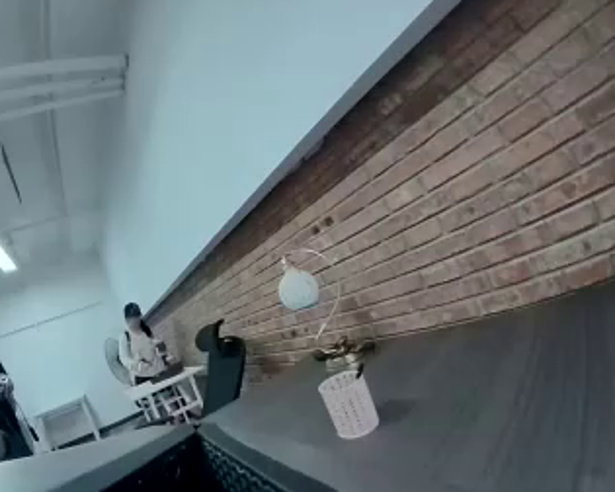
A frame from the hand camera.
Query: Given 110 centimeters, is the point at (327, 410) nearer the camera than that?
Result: yes
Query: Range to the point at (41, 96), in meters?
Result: 1.318
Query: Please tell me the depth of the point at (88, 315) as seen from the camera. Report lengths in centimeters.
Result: 351.1
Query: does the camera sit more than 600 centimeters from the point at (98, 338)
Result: no
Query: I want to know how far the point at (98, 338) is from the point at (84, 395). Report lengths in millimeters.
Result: 911
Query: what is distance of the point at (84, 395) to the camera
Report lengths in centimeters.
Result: 309.3
